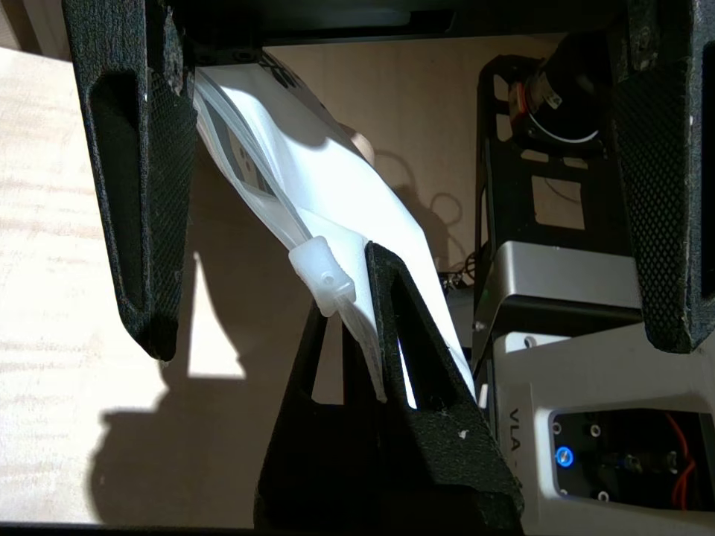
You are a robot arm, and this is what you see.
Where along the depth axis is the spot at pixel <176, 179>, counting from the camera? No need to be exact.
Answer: 0.10 m.
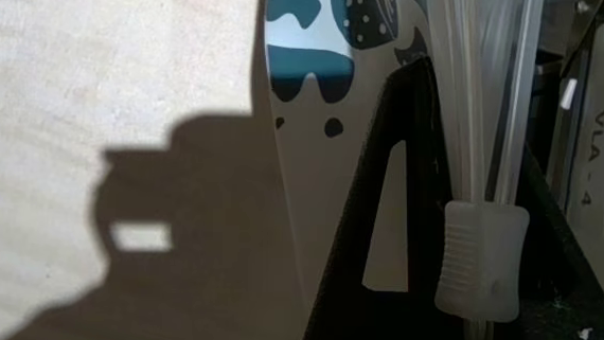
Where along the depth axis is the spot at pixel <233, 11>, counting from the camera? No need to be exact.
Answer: 0.25 m.
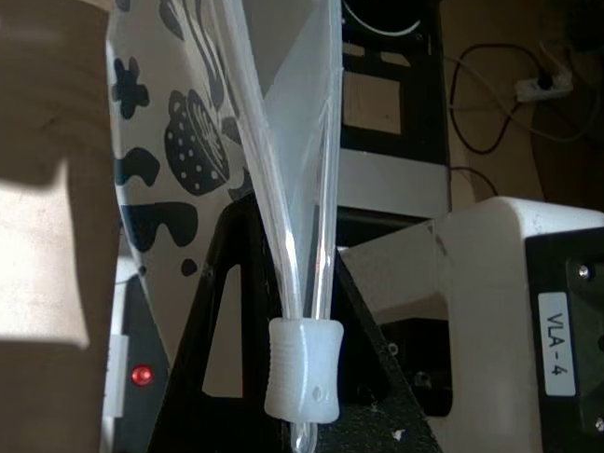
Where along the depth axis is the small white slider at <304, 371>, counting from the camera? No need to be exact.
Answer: 0.07 m.
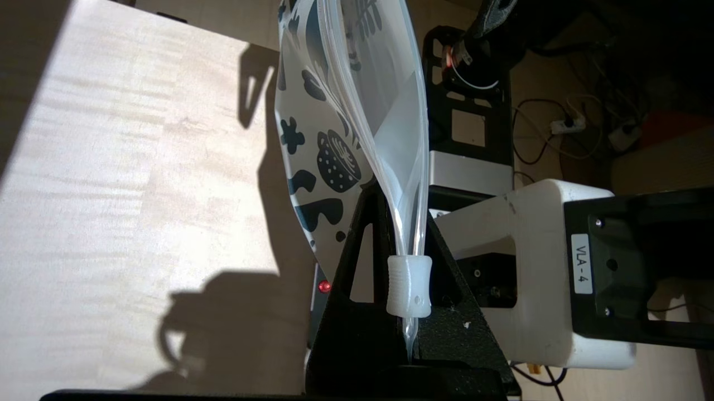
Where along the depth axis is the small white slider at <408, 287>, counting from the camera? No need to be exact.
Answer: 0.07 m.
